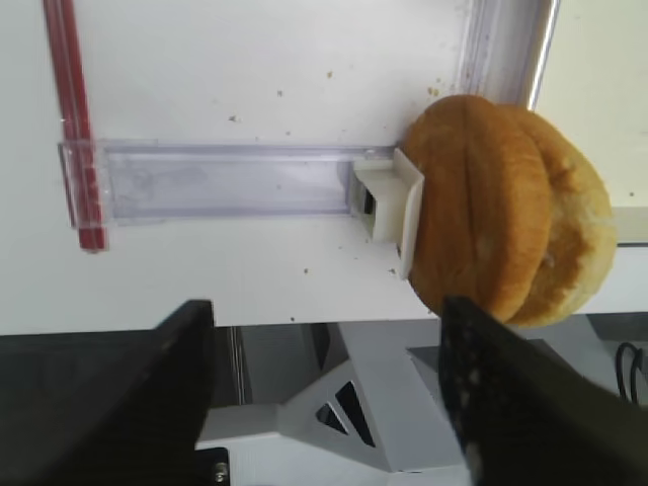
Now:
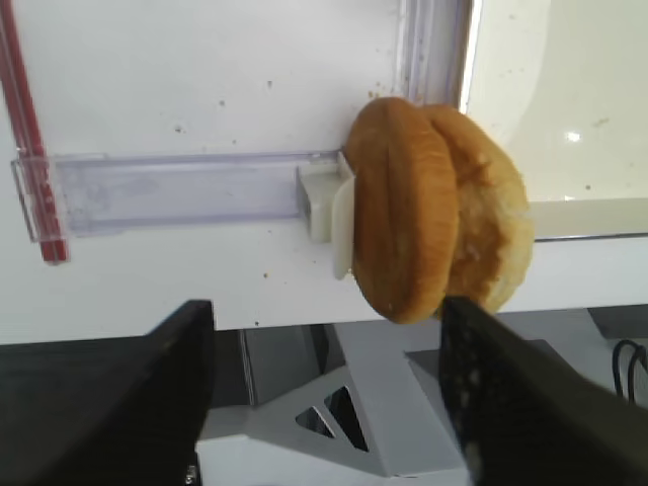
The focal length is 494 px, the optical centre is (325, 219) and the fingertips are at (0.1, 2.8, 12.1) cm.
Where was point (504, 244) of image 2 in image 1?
[586, 252]
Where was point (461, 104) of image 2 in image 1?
[529, 104]
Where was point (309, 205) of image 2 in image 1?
[372, 202]
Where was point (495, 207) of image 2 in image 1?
[579, 213]
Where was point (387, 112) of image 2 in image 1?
[466, 111]
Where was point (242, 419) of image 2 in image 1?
[272, 416]
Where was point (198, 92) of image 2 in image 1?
[256, 81]
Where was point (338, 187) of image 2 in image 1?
[411, 186]
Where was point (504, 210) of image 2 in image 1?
[588, 218]
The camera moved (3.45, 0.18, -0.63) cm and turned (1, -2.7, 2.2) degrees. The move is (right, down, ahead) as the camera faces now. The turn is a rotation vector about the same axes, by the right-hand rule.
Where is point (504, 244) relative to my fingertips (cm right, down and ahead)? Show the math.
Match in image 1: (586, 252)
Lens distortion: small
With the camera's turn undone = (586, 252) rotated by (-1, 2.7, -2.2) degrees = (618, 251)
Parallax in x = 618 - 504 = 114 px
Pixels from centre = 618 - 325 = 293 px
Depth = (focal length × move right - pixels from centre × move ahead) / parallax = (494 × 3.45 - 293 × (-0.63)) / 114 = (1704.3 - (-184.59)) / 114 = 1888.89 / 114 = 16.6 cm
Right of the camera = (x - centre x) × depth / focal length = (504 - 325) × 16.6 / 494 = 6.0 cm
Down from the camera = (y - centre y) × depth / focal length = (244 - 219) × 16.6 / 494 = 0.8 cm
Offset = (right, down, depth) - fingertips = (6.0, 0.8, 16.6) - (0.1, 2.8, 12.1) = (5.9, -2.0, 4.5) cm
Between the fingers? no
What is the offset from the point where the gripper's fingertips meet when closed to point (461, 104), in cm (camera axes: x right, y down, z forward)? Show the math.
Match in image 1: (529, 104)
Lens distortion: small
With the camera's turn undone = (529, 104) rotated by (-1, 2.7, -2.2) degrees = (551, 102)
Parallax in x = 551 - 461 = 90 px
Pixels from centre = 551 - 325 = 226 px
Depth = (focal length × move right - pixels from centre × move ahead) / parallax = (494 × 3.45 - 226 × (-0.63)) / 90 = (1704.3 - (-142.38)) / 90 = 1846.68 / 90 = 20.5 cm
Right of the camera = (x - centre x) × depth / focal length = (461 - 325) × 20.5 / 494 = 5.6 cm
Down from the camera = (y - centre y) × depth / focal length = (104 - 219) × 20.5 / 494 = -4.8 cm
Offset = (right, down, depth) - fingertips = (5.6, -4.8, 20.5) - (0.1, 2.8, 12.1) = (5.5, -7.6, 8.4) cm
Between the fingers? no
